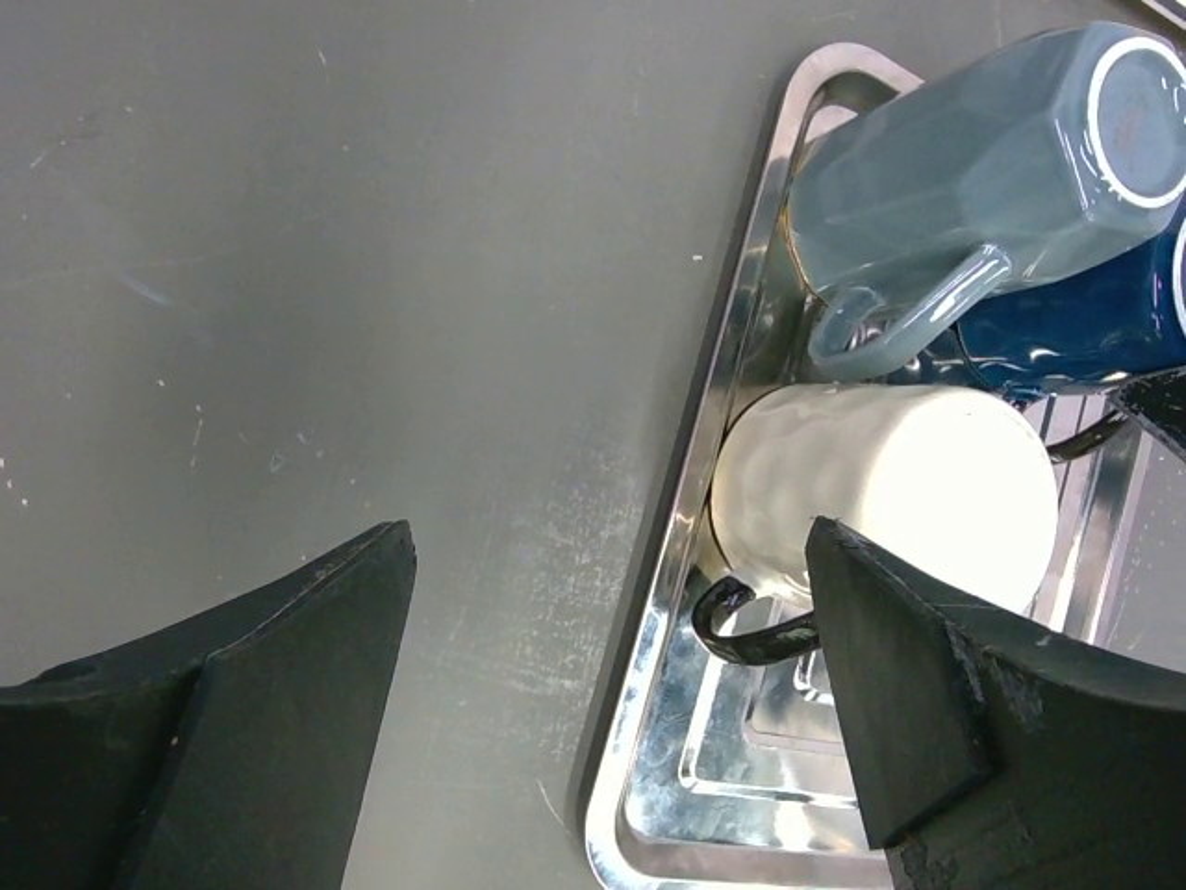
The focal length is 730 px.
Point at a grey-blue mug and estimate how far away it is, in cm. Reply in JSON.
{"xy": [1031, 165], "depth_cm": 20.3}
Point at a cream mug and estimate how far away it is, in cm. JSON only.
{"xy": [936, 471], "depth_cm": 21.4}
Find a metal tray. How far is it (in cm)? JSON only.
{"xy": [723, 783], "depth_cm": 29.6}
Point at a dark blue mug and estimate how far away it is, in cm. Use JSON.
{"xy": [1105, 325], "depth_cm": 26.2}
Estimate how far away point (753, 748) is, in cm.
30.1
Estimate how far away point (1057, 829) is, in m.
0.066
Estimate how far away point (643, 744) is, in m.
0.281
